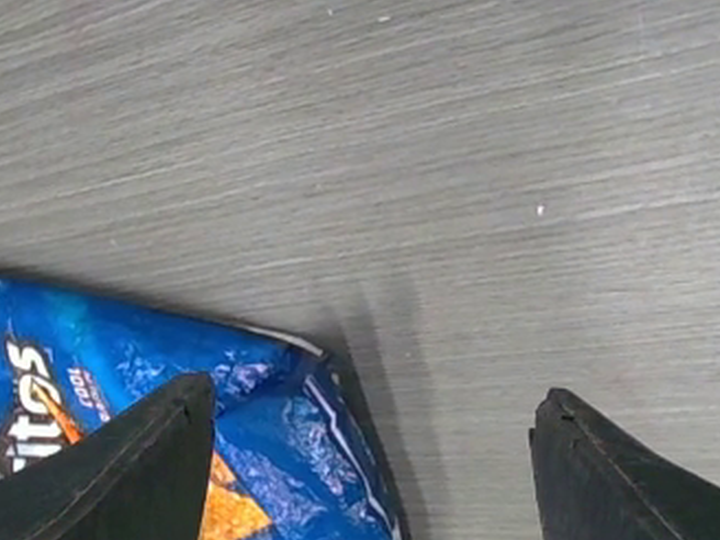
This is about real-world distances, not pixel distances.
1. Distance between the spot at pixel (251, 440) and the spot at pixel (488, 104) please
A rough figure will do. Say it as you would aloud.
eighteen centimetres
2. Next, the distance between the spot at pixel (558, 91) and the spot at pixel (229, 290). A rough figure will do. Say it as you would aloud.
eighteen centimetres
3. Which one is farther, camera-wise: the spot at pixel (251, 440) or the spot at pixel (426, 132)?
the spot at pixel (251, 440)
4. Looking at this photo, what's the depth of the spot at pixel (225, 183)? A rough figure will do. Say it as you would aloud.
thirty-eight centimetres
